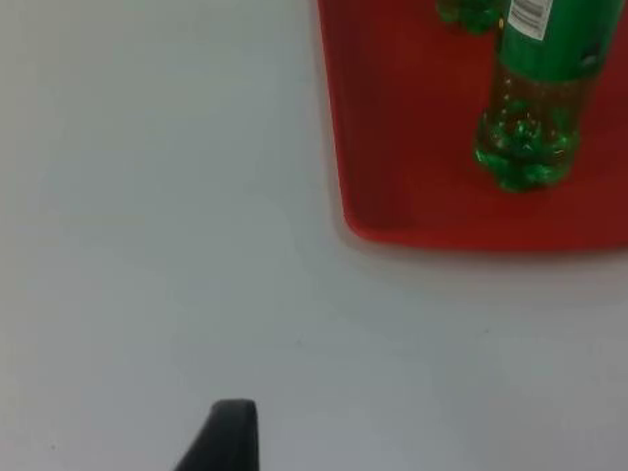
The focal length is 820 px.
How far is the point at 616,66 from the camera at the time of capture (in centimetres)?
59.2

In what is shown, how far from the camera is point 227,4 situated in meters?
0.660

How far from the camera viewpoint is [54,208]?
1.719 ft

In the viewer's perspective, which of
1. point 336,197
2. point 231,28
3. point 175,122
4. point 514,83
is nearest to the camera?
point 514,83

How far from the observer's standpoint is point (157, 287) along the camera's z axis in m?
0.482

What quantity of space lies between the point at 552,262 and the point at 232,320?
189 millimetres

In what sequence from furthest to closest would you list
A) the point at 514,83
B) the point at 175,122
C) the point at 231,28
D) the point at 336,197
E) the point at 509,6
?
the point at 231,28 → the point at 175,122 → the point at 336,197 → the point at 514,83 → the point at 509,6

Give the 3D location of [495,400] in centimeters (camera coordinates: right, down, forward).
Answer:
(9.4, 8.5, 43.2)

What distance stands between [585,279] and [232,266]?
20.4 cm

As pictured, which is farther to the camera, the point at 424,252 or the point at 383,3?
the point at 383,3

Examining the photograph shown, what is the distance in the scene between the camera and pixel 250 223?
0.512 metres

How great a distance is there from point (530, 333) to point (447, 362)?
1.97 inches

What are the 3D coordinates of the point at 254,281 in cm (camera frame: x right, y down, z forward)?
(-3.5, 2.7, 48.4)

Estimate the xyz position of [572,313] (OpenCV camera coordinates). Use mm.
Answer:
(143, 43, 465)

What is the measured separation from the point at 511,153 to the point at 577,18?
109 millimetres

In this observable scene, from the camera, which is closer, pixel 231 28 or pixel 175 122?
pixel 175 122

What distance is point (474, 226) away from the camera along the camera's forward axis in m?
0.500

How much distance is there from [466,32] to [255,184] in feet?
0.690

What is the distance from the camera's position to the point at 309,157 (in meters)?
0.547

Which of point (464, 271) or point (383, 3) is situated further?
point (383, 3)

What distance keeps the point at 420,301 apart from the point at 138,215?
0.607 feet

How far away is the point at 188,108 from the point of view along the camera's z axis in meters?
0.582

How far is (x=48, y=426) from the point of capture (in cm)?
42.8
